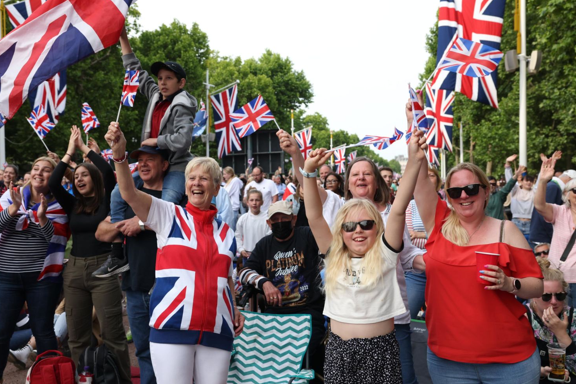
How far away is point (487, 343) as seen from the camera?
9.26 ft

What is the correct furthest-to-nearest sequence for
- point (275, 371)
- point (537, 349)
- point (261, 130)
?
point (261, 130), point (275, 371), point (537, 349)

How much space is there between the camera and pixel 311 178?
3.23m

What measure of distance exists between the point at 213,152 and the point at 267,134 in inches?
1209

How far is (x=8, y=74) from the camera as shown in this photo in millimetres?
3888

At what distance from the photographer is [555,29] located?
15.8 metres

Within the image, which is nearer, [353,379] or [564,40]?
[353,379]

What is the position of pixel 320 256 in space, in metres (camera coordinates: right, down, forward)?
(0.28, 0.57, 4.59)

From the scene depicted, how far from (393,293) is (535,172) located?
26212 millimetres

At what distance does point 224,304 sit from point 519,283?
1730mm

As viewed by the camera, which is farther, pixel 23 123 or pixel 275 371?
pixel 23 123

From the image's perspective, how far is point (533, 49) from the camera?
27.2 m

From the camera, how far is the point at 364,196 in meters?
4.03

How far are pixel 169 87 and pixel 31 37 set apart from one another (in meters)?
1.10

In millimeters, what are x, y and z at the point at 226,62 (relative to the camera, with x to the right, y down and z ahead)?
(-6125, -12831, 52273)

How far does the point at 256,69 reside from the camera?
176ft

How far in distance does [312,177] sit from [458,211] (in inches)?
34.4

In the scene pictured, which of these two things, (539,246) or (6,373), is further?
(539,246)

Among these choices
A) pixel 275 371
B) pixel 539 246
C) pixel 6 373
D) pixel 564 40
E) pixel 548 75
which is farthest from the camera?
pixel 548 75

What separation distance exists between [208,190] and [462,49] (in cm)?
436

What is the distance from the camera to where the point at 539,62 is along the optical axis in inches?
572

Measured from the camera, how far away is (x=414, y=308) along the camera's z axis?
4.94 meters

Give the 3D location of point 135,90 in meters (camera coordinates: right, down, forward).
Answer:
(-1.40, -0.93, 4.83)
